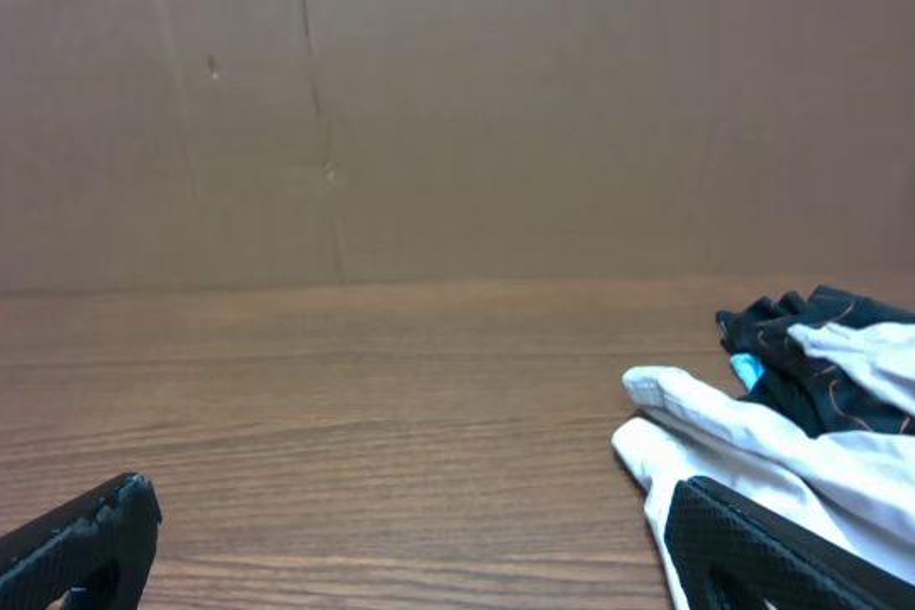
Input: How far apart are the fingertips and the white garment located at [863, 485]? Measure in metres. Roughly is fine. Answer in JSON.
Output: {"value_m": 0.28}
